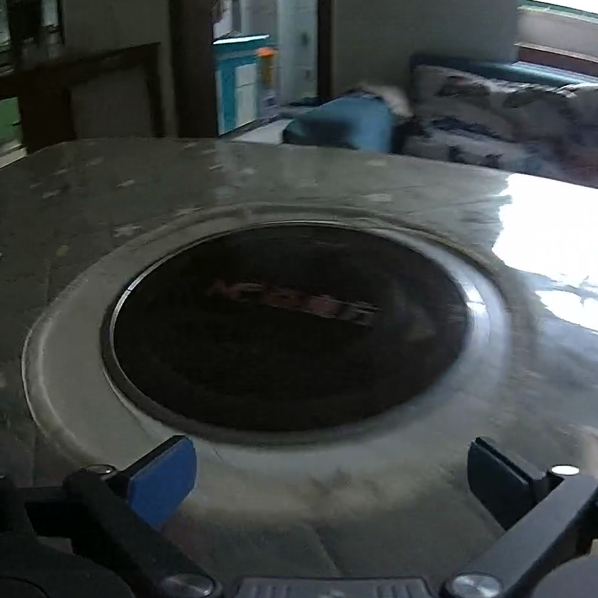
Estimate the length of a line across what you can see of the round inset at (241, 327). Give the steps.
Actual size: about 22.9 cm
Endpoints: (104, 327), (469, 327)
Size in pixels = 469 - 104 = 365 px
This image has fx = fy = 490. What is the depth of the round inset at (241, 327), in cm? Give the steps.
Depth = focal length * actual size / size in pixels = 490 * 22.9 / 365 = 30.7 cm
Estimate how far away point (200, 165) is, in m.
0.553
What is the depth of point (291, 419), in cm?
23.1
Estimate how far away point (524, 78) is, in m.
1.612
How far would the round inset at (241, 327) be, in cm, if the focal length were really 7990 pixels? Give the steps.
Depth = focal length * actual size / size in pixels = 7990 * 22.9 / 365 = 501.3 cm
